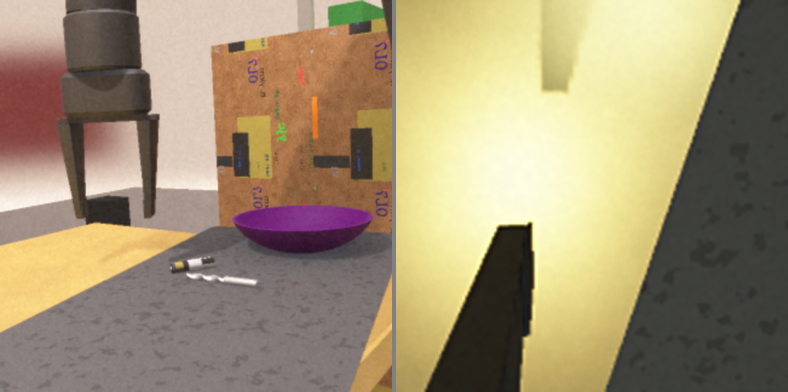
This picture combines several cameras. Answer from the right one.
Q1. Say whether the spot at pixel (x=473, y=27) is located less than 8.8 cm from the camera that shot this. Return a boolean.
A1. false

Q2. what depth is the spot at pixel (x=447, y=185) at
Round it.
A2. roughly 18 cm

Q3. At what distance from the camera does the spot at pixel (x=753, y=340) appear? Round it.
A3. roughly 22 cm

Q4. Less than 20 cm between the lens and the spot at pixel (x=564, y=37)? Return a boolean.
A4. true

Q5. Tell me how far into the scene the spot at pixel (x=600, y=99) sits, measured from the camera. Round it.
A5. roughly 17 cm

